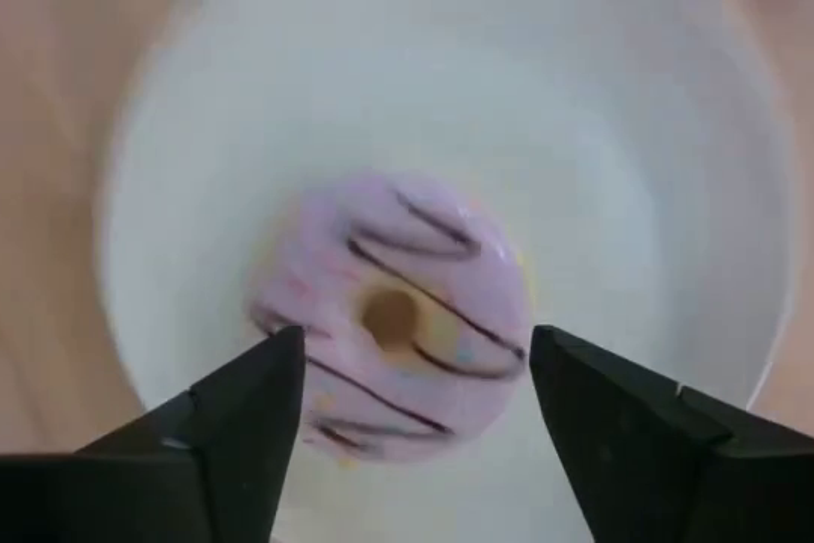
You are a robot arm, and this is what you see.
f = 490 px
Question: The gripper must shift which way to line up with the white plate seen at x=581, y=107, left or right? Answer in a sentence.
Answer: The lateral correction needed for the white plate seen at x=581, y=107 is to the right.

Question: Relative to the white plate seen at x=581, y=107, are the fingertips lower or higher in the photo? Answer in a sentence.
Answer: In the photo, the fingertips appear lower than the white plate seen at x=581, y=107.

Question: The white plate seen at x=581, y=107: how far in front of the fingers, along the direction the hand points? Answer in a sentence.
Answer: Measured along the approach axis, the fingertips are short of the white plate seen at x=581, y=107 by 3 inches.

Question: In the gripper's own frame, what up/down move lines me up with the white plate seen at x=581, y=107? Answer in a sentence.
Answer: In the gripper frame, the vertical correction needed to align with the white plate seen at x=581, y=107 is 2 inches up.

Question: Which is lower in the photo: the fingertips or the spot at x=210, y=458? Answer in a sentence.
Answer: The spot at x=210, y=458 is lower in the photo.

